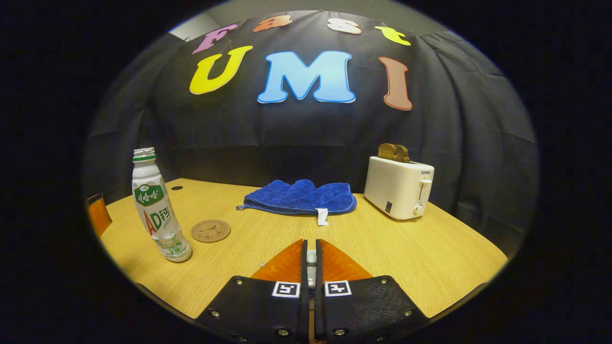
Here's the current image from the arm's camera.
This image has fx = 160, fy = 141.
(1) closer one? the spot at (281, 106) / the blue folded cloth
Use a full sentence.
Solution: Between the spot at (281, 106) and the blue folded cloth, the one closer to the camera is the blue folded cloth.
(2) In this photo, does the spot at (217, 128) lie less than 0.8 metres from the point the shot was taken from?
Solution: Yes
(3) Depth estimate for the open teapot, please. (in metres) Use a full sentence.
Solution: I can't find the open teapot in this picture.
